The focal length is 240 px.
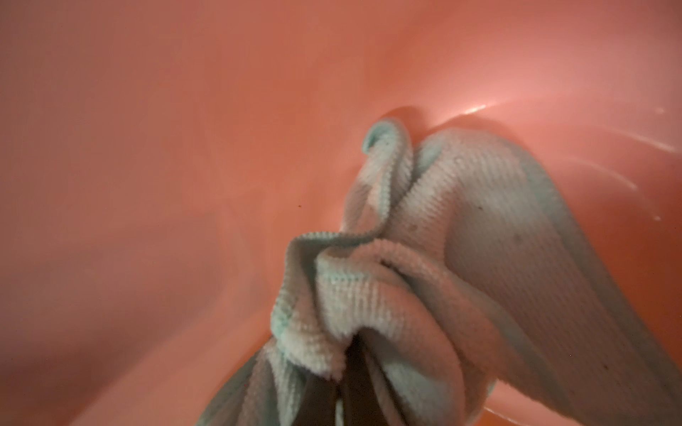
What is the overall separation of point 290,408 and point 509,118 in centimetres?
11.8

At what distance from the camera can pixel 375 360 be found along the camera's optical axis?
7.8 centimetres

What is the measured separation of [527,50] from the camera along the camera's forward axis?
0.234 feet

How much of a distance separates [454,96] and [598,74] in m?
0.037

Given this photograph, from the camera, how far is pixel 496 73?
0.078m

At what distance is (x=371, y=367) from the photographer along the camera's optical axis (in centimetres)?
7.7

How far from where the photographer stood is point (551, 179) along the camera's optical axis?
3.28 inches

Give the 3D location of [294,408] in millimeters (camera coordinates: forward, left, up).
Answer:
(75, 14, -59)

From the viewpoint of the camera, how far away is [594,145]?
7.6cm

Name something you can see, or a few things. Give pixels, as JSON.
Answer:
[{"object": "mint-green cloth", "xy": [442, 240]}]

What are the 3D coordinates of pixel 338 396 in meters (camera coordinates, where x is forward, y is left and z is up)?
(0.068, 0.000, -0.050)

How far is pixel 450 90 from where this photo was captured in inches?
3.38

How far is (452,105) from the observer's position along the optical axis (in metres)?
0.089

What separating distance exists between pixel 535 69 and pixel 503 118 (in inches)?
0.61
